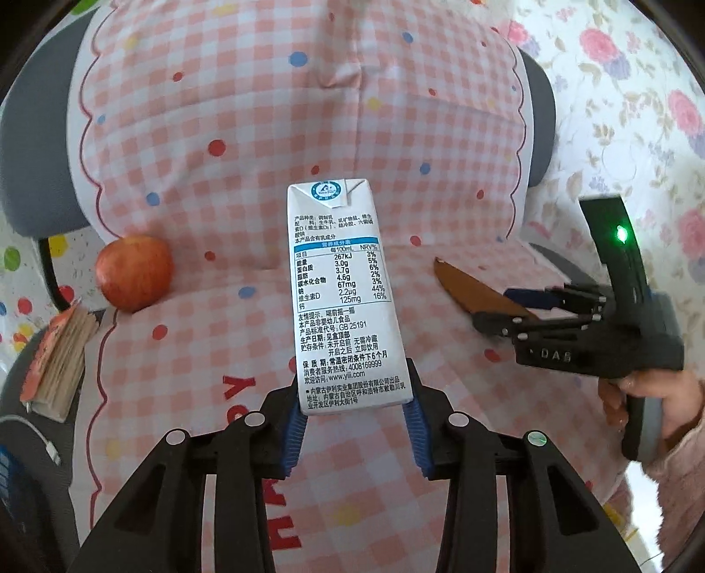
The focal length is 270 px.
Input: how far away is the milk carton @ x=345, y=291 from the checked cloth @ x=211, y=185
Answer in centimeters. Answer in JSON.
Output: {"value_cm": 18.7}
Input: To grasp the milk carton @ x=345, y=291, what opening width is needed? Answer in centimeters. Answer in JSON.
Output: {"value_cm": 3.6}
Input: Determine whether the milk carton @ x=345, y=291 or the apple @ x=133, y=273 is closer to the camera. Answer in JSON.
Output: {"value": "milk carton"}
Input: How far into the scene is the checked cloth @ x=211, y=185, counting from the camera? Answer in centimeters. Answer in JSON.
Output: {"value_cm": 19.9}
